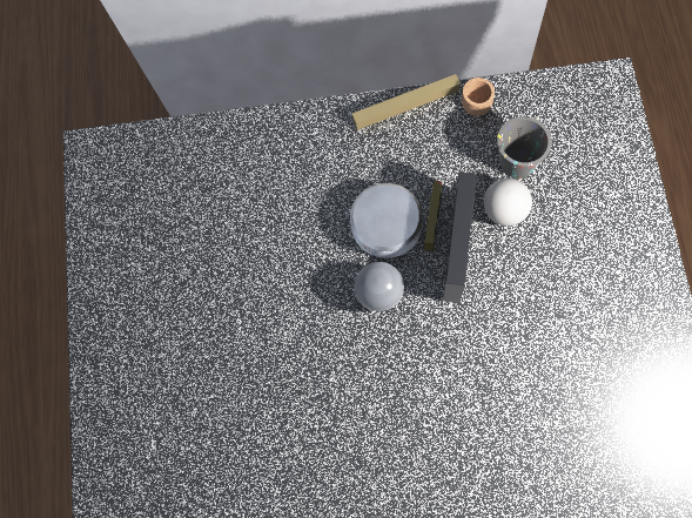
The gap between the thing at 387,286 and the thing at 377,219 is 0.014 m.
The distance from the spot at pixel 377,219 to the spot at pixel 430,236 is 0.065 m.
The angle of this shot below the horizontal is 72°.
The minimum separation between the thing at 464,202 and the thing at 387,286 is 0.046 m.
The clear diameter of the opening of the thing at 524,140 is 0.055 m.
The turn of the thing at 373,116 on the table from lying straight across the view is 22°.
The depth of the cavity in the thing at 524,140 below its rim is 0.059 m.
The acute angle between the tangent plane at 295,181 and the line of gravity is 90°.
